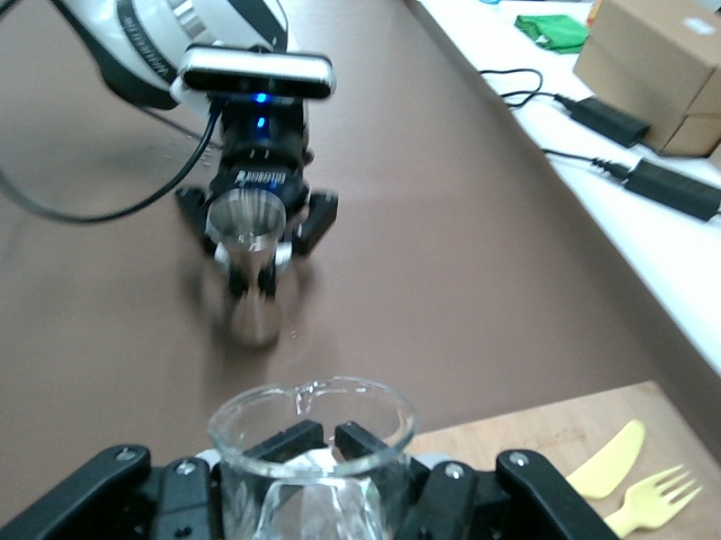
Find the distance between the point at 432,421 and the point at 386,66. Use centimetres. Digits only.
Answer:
63.3
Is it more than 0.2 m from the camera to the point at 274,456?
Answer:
no
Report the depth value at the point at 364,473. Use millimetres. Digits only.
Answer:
103
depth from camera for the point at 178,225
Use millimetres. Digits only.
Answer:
455
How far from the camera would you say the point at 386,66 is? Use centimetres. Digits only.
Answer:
75.6
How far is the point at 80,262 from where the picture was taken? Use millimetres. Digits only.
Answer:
412
